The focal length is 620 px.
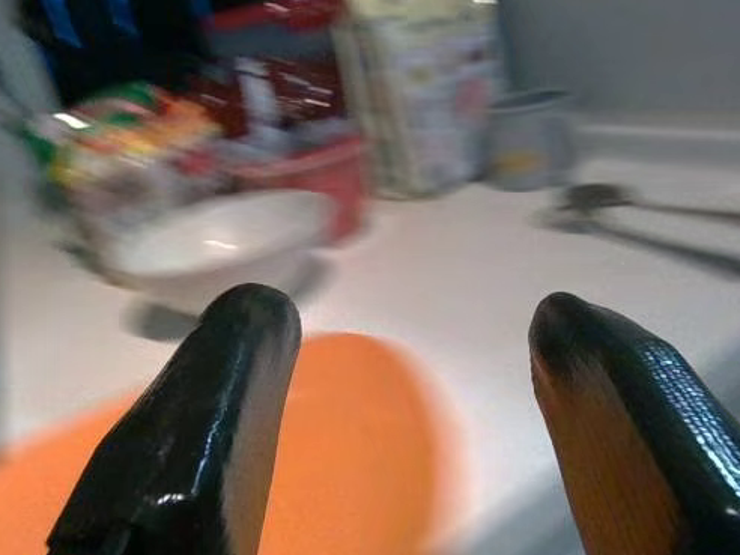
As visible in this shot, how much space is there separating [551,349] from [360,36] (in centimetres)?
50.3

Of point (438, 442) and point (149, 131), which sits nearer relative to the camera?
point (438, 442)

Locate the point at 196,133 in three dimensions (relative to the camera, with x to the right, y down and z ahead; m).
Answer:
(-0.156, -0.129, 0.540)

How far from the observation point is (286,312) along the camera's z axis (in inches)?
3.78

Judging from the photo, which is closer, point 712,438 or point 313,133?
point 712,438

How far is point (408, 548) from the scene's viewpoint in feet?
0.688

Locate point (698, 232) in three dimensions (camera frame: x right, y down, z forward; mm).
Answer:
(215, -29, 398)

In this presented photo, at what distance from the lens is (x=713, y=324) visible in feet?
1.010

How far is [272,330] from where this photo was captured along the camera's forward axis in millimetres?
87

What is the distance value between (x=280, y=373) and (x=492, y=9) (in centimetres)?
56.0

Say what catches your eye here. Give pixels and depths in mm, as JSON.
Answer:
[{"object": "plate", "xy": [343, 506], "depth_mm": 241}]

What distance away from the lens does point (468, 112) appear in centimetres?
57.8

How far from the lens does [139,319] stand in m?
0.466

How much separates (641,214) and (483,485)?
28.3 cm

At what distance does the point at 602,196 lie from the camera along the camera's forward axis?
1.572 ft

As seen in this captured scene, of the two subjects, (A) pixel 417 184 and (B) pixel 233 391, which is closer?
(B) pixel 233 391

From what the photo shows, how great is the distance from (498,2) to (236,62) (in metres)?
0.261

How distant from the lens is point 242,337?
7.9 centimetres
